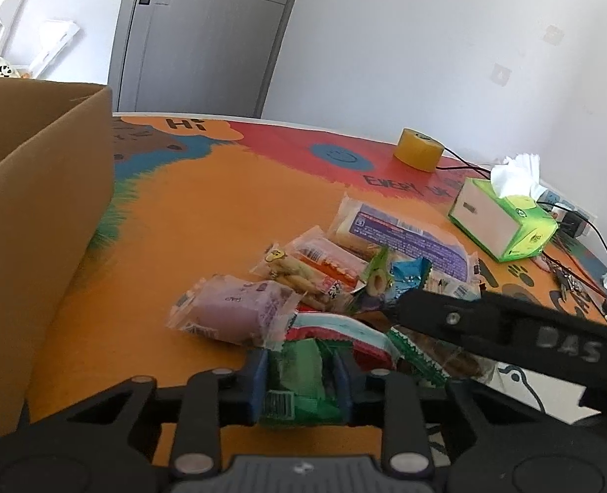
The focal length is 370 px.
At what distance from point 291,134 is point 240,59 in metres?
1.54

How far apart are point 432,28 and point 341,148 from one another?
2.603 feet

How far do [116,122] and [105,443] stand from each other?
18.03 inches

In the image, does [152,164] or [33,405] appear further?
[152,164]

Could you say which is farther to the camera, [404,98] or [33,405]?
[404,98]

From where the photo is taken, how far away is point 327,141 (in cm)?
56.7

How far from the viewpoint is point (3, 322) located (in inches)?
3.70

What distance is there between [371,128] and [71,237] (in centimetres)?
125.9

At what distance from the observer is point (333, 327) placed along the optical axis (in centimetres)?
17.9

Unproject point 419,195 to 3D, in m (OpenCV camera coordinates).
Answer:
(0.159, -0.072, 0.485)

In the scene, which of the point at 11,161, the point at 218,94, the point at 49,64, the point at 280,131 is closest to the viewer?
the point at 11,161

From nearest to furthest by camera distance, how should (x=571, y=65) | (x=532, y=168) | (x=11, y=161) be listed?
(x=11, y=161) < (x=532, y=168) < (x=571, y=65)

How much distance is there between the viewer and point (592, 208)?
650mm

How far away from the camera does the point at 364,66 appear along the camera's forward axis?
1286 mm

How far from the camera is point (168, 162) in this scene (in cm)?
35.1

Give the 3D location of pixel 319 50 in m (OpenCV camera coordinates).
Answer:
(0.073, -0.902, 1.519)

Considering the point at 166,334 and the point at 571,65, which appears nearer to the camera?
the point at 166,334

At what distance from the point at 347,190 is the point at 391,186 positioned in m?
0.09

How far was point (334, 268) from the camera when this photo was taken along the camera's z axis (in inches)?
9.52

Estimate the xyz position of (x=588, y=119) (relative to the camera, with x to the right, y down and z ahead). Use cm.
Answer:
(66.3, -31.0, 62.7)

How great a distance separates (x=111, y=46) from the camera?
4.585 ft

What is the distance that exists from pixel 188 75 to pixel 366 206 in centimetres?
176.6

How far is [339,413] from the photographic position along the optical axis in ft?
0.38
